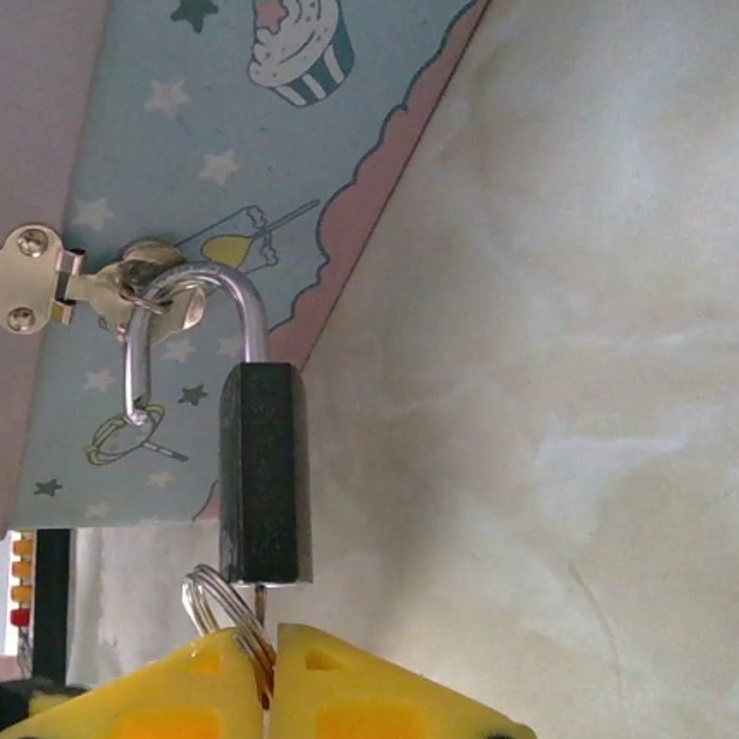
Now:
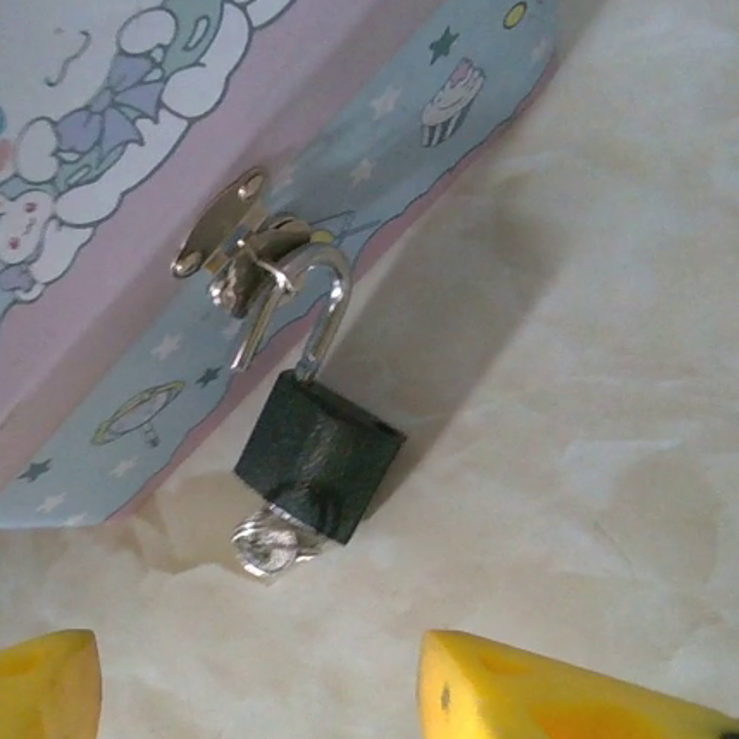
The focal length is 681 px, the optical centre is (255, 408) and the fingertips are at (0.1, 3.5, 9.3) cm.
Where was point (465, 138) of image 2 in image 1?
[387, 64]
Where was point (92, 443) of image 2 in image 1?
[91, 464]
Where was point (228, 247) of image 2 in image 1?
[59, 296]
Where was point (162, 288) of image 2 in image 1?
[18, 344]
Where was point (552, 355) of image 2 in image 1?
[526, 309]
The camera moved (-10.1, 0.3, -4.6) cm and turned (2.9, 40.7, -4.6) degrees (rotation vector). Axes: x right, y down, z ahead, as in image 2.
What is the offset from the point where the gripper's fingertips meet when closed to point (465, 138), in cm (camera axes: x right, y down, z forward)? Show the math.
In image 1: (387, 64)
Lens distortion: small
Without the rotation = (387, 64) rotated by (-2.9, -40.7, 4.6) degrees = (-99, 63)
Disparity in x = -99 - 465 = -564 px
Pixels from centre = -99 - 255 = -354 px
Depth = (focal length × move right - pixels from centre × move ahead) / disparity = (681 × (-10.1) - (-354) × (-4.6)) / (-564) = (-6878.1 - 1628.4) / (-564) = -8506.5 / (-564) = 15.1 cm
Right of the camera = (x - centre x) × depth / focal length = (465 - 255) × 15.1 / 681 = 4.7 cm
Down from the camera = (y - centre y) × depth / focal length = (138 - 408) × 15.1 / 681 = -6.0 cm
Offset = (right, down, depth) - fingertips = (4.7, -6.0, 15.1) - (0.1, 3.5, 9.3) = (4.6, -9.5, 5.8) cm
Is that point where the fingertips would close? no
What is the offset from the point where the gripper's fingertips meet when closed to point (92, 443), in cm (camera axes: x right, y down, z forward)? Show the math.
In image 1: (91, 464)
Lens distortion: small
Without the rotation = (91, 464) rotated by (-2.9, -40.7, 4.6) degrees = (-706, 499)
Disparity in x = -706 - 92 = -798 px
Pixels from centre = -706 - 255 = -961 px
Depth = (focal length × move right - pixels from centre × move ahead) / disparity = (681 × (-10.1) - (-961) × (-4.6)) / (-798) = (-6878.1 - 4420.6) / (-798) = -11298.7 / (-798) = 14.2 cm
Right of the camera = (x - centre x) × depth / focal length = (92 - 255) × 14.2 / 681 = -3.4 cm
Down from the camera = (y - centre y) × depth / focal length = (443 - 408) × 14.2 / 681 = 0.7 cm
Offset = (right, down, depth) - fingertips = (-3.4, 0.7, 14.2) - (0.1, 3.5, 9.3) = (-3.5, -2.8, 4.9) cm
Is that point where the fingertips would close? no
